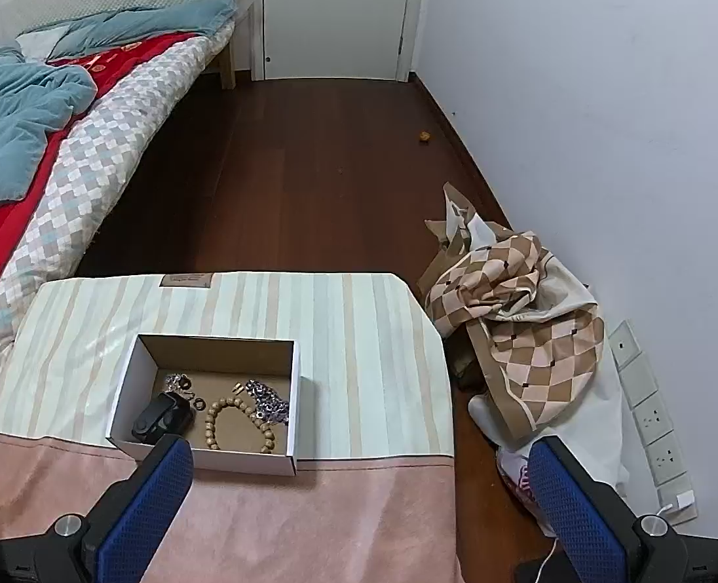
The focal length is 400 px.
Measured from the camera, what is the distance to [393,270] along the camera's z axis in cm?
119.2

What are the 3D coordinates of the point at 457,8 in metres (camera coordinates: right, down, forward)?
(0.429, -1.266, 1.431)

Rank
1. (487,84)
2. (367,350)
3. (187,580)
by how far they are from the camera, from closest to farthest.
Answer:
1. (187,580)
2. (367,350)
3. (487,84)

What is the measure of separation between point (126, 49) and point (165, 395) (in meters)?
1.550

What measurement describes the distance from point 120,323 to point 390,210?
1.053m

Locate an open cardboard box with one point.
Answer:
(290, 390)

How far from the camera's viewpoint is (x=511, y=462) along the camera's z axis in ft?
2.365

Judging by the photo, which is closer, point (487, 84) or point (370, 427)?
point (370, 427)

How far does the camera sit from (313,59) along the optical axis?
6.799 feet

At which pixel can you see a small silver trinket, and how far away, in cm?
(175, 382), 41.6 cm

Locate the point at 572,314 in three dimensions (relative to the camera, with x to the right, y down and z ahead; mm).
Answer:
(440, 40, 750)

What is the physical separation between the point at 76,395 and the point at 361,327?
0.364 meters

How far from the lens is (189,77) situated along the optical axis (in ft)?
3.797

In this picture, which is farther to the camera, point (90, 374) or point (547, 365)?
point (547, 365)

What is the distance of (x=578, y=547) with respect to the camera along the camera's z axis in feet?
0.228

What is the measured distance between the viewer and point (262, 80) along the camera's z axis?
2.125 metres

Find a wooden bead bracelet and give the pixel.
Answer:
(239, 423)

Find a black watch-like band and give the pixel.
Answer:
[159, 416]

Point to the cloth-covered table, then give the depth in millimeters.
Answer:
(362, 337), 480 millimeters

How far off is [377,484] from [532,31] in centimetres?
123.0

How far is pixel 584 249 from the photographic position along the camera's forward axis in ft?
2.849

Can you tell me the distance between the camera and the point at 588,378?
68.6 centimetres
